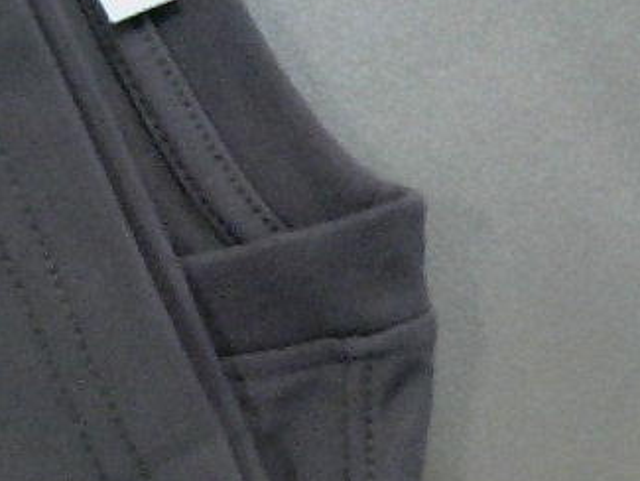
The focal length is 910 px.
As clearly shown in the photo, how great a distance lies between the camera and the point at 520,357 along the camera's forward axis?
0.486ft

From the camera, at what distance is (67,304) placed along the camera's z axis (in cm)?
14.1

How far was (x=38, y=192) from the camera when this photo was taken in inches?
5.62

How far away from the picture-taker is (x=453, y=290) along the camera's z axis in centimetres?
14.9

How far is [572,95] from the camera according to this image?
154 mm

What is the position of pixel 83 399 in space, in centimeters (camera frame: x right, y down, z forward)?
(-3.7, 2.5, 14.0)

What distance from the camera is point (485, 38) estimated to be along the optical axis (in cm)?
15.4

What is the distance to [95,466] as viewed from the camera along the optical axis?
0.139 m

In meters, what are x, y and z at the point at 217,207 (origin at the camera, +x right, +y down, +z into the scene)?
(-0.016, -0.005, 0.146)

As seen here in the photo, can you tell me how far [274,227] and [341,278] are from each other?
1.4 centimetres

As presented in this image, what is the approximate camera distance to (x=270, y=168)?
0.146 m

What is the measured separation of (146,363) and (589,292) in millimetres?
72

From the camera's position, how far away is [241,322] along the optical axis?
14.2 cm

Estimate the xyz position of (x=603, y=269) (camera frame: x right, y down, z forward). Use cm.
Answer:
(4.5, 0.5, 15.1)

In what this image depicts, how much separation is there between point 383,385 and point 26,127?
70 millimetres

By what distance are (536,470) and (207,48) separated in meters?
0.085

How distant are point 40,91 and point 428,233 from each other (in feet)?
0.216
